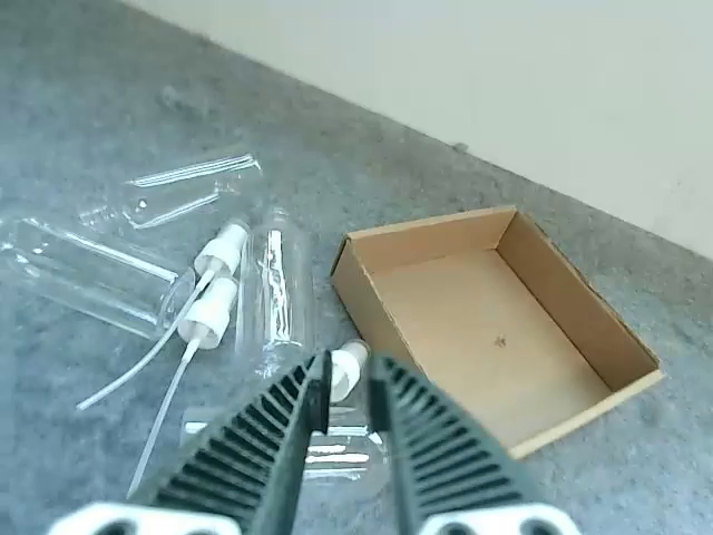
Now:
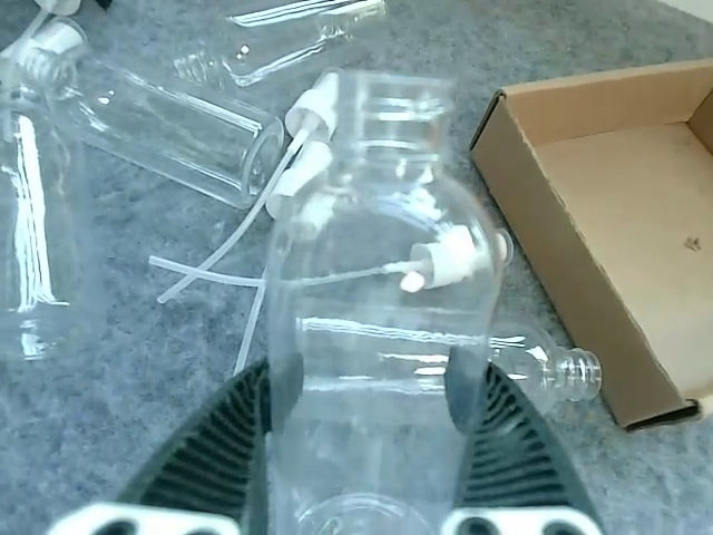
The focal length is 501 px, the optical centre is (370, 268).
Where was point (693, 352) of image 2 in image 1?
[501, 427]
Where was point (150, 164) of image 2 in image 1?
[55, 299]
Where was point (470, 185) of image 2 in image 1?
[332, 303]
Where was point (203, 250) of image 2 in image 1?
[102, 371]
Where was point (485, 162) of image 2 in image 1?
[341, 287]
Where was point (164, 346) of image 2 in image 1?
[64, 457]
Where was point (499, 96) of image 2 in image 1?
[346, 239]
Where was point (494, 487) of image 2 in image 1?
on the gripper
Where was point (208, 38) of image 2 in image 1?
[110, 195]
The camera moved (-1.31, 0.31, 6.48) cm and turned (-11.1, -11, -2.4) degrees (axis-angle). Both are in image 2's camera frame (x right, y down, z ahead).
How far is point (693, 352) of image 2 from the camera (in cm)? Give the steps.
Match in image 1: (501, 427)
Lens distortion: small
Without the rotation = (501, 427) rotated by (11.1, 11, 2.4) degrees = (597, 340)
Shift in x = 597 - 693 = -96 px
Pixels from centre = 597 - 370 = 227 px
Depth = (focal length × move right - pixels from centre × move ahead) / shift = (501 × (-1.31) - 227 × 6.48) / (-96) = (-656.31 - 1470.96) / (-96) = -2127.27 / (-96) = 22.2 cm
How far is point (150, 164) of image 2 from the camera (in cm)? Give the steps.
Match in image 1: (55, 299)
Lens distortion: small
Without the rotation = (55, 299) rotated by (11.1, 11, 2.4) degrees = (175, 193)
Shift in y = 193 - 164 = 29 px
Pixels from centre = 193 - 268 = -75 px
Depth = (focal length × move down - pixels from centre × move ahead) / shift = (501 × 0.31 - (-75) × 6.48) / 29 = (155.31 - (-486)) / 29 = 641.31 / 29 = 22.1 cm
